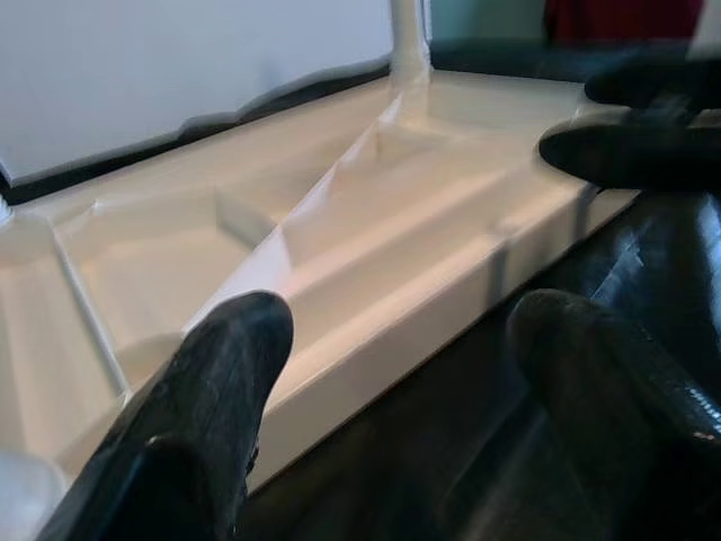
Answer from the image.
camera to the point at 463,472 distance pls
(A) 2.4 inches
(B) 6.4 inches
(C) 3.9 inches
B
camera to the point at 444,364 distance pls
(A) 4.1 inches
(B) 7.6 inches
B
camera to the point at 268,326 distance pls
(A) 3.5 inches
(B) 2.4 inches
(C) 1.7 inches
A
